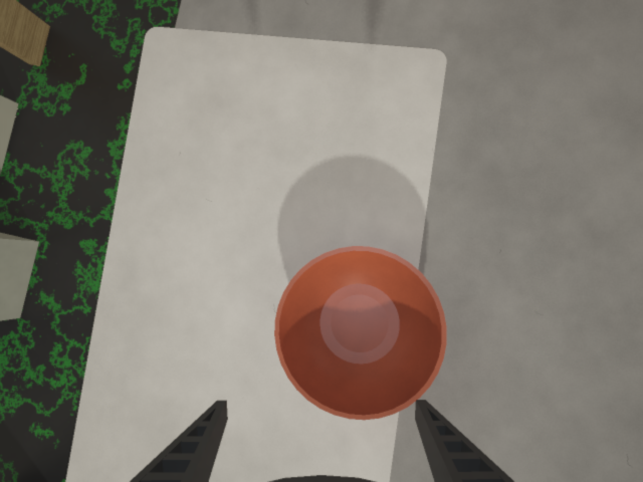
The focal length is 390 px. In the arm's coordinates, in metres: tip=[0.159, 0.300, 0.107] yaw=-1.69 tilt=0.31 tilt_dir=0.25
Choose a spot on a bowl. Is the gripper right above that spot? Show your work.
Bowl: at (360, 332)
Spot straight below the gripper: (340, 346)
Error right in the picture ≈ 0.014 m
Error up in the picture ≈ 0.010 m
Picture right, in the arm's axes = (cos(yaw), sin(yaw)) = (cos(-1.69), sin(-1.69)) = (-0.119, -0.993)
Picture up, in the arm's axes = (-sin(yaw), cos(yaw)) = (0.993, -0.119)
Move = error right * picture right + error up * picture up = 0.014 * (-0.119, -0.993) + 0.010 * (0.993, -0.119) = (0.008, -0.015) m
Target = tip + move = (0.159, 0.300) + (0.008, -0.015) = (0.167, 0.285) m
Length of the move = sqrt(0.008^2 + (-0.015)^2) = 0.017 m
Lined up (within 0.02 m)? 0.017 < 0.02, so yes
